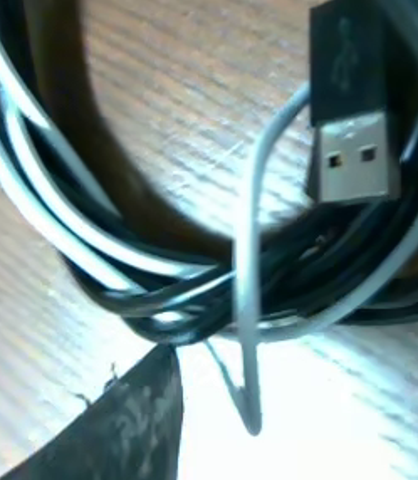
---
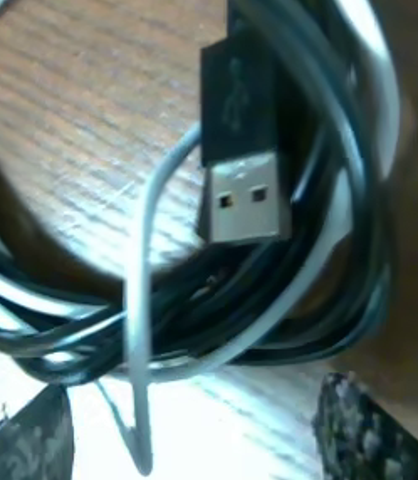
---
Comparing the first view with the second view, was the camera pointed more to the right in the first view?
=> No
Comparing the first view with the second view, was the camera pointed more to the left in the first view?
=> Yes
